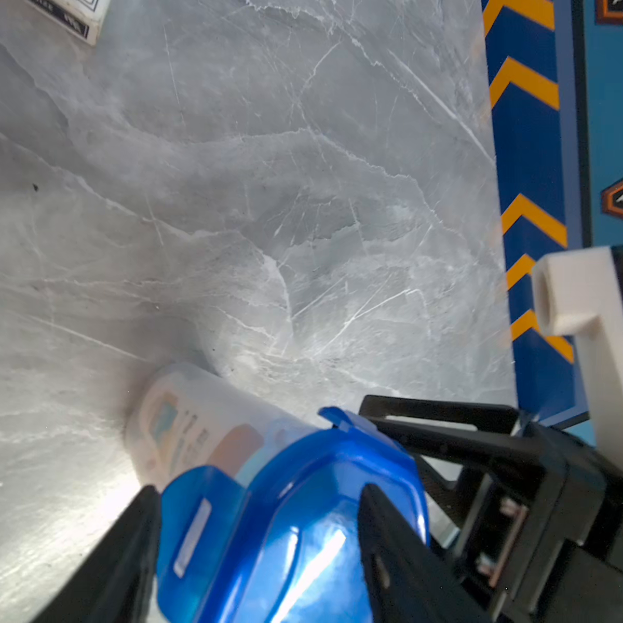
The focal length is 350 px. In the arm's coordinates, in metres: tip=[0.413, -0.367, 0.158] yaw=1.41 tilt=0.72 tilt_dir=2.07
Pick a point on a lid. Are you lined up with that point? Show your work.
Lid: at (286, 528)
Where the gripper would land if lowered vertically: (262, 503)
Error right in the picture ≈ 0.004 m
Error up in the picture ≈ -0.004 m
Picture right, in the arm's axes = (cos(yaw), sin(yaw)) = (cos(1.41), sin(1.41)) = (0.160, 0.987)
Picture up, in the arm's axes = (-sin(yaw), cos(yaw)) = (-0.987, 0.160)
Move = error right × picture right + error up × picture up = 0.004 × (0.160, 0.987) + (-0.004) × (-0.987, 0.160) = (0.005, 0.003) m
Target = tip + move = (0.413, -0.367) + (0.005, 0.003) = (0.418, -0.364) m
Length of the move = √(0.005² + 0.003²) = 0.006 m
Lined up (within 0.02 m)? 0.006 < 0.02, so yes
